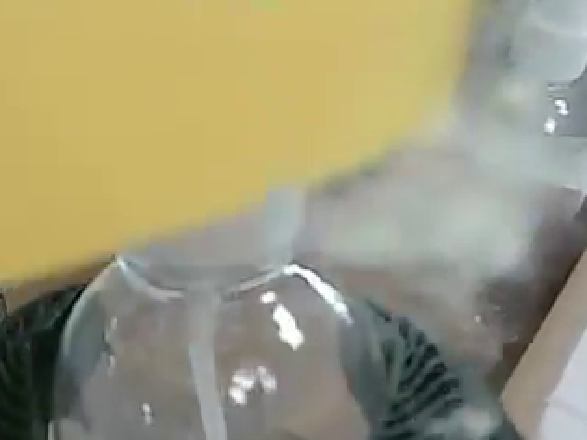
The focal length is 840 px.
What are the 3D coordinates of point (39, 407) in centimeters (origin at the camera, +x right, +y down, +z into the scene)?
(-3.1, 2.3, 10.2)

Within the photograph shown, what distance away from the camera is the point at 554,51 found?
270 mm

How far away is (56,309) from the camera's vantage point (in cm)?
11.2

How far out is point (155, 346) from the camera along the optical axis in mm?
100

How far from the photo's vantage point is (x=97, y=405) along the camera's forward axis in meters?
0.103

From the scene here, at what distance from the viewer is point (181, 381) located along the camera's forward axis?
0.100 meters

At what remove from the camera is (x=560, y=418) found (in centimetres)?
28.4

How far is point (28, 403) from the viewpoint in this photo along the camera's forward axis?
0.100 metres

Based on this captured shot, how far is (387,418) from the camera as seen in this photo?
0.102 m

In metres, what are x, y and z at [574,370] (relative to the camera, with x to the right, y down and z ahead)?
(0.097, 0.052, 0.303)

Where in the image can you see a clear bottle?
(207, 418)

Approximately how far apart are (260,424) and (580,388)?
0.221 meters
